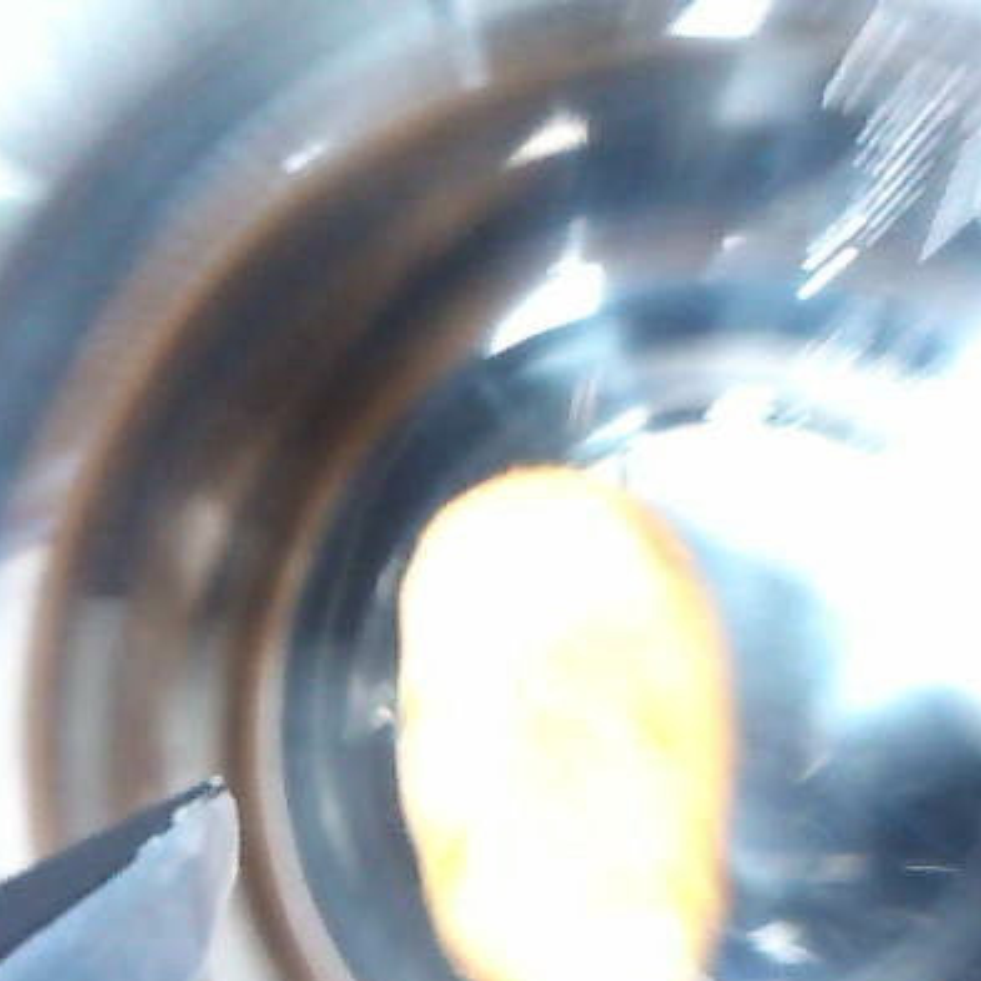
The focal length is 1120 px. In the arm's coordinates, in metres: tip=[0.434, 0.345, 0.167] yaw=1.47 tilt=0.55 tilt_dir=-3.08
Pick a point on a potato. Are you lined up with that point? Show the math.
Potato: at (565, 750)
Going straight down, the gripper lands at: (681, 845)
Gap right in the image ≈ -0.017 m
Gap up in the image ≈ 0.013 m
Image right, in the arm's axes = (cos(yaw), sin(yaw)) = (cos(1.47), sin(1.47)) = (0.101, 0.995)
Image up, in the arm's axes = (-sin(yaw), cos(yaw)) = (-0.995, 0.101)
Move = gap right * image right + gap up * image up = -0.017 * (0.101, 0.995) + 0.013 * (-0.995, 0.101) = (-0.015, -0.016) m
New position = tip + move = (0.434, 0.345) + (-0.015, -0.016) = (0.419, 0.329) m
Distance to move = sqrt((-0.015)^2 + (-0.016)^2) = 0.022 m
Lined up (within 0.02 m)? 0.022 >= 0.02, so no
